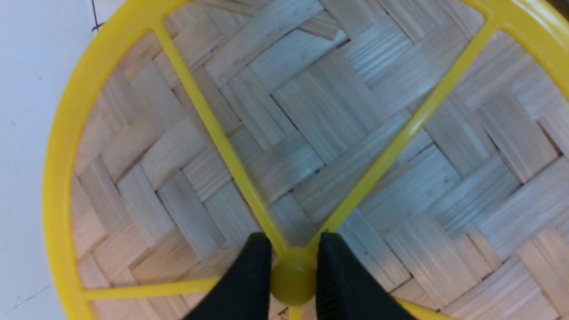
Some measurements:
the surface at column 93, row 280 camera distance ... 14.7 cm.
est. distance the surface at column 263, row 35 to the surface at column 38, row 302 ... 23.9 cm.
distance from the surface at column 291, row 145 to the surface at column 368, row 302 ... 6.1 cm.
the surface at column 291, row 145 depth from viewpoint ... 12.9 cm.
sensor-to-surface at column 368, row 302 distance ... 8.0 cm.
closer one (the surface at column 38, row 302, the surface at column 96, row 83) ... The surface at column 96, row 83.
the surface at column 297, row 243 depth (from camera) ... 12.3 cm.
